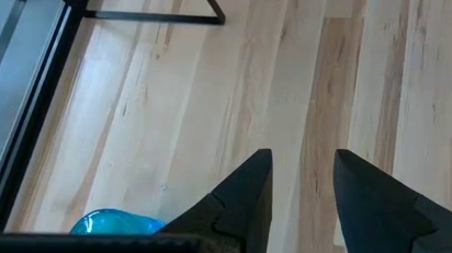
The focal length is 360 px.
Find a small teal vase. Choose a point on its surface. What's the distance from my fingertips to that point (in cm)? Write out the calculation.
Where the fingertips would meet: pixel (308, 165), depth: about 11.0 cm
Small teal vase: pixel (105, 221), depth: about 28.5 cm
Ahead = object depth - fingertip depth = 28.5 - 11.0 = 17.5 cm
Right of the fingertips: about -14.7 cm
Down from the fingertips: about 7.6 cm
Distance = sqrt(ahead^2 + right^2 + down^2) = sqrt(17.5^2 + (-14.7)^2 + 7.6^2) = 24.1 cm
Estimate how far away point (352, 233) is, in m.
0.09
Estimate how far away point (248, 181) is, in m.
0.08
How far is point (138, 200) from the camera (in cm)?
37.2
